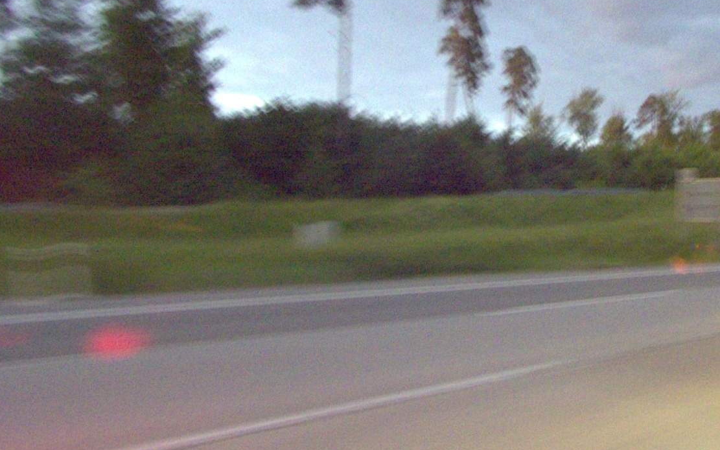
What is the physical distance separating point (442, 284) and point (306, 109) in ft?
154

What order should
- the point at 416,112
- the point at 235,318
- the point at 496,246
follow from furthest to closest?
the point at 416,112 > the point at 496,246 > the point at 235,318

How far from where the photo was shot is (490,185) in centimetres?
6333

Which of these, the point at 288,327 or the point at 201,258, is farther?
the point at 201,258

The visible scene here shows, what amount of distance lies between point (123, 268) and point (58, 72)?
123 ft

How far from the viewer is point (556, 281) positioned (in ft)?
59.3

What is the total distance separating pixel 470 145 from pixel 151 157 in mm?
38578

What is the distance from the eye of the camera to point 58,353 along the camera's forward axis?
27.5ft

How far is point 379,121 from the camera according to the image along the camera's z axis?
78139mm

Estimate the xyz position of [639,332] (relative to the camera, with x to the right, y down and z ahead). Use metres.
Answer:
(4.11, 1.52, 9.03)

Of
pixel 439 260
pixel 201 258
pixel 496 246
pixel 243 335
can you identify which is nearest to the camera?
pixel 243 335

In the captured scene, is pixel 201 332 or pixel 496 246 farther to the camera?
pixel 496 246

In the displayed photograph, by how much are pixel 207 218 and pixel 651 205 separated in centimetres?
4235

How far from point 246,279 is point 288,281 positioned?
4.16ft

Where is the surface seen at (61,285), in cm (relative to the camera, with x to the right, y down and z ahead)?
(-723, 143, 1685)

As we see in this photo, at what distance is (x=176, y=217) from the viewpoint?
35.4m

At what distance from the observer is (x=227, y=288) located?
16917 mm

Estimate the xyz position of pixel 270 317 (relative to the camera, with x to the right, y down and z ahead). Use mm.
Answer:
(-1493, 1522, 11284)

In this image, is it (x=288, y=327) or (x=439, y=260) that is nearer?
(x=288, y=327)

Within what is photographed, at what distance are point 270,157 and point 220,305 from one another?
45.3 m

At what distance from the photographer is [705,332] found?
881 centimetres

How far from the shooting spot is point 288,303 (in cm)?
1332

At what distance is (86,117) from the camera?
156 feet
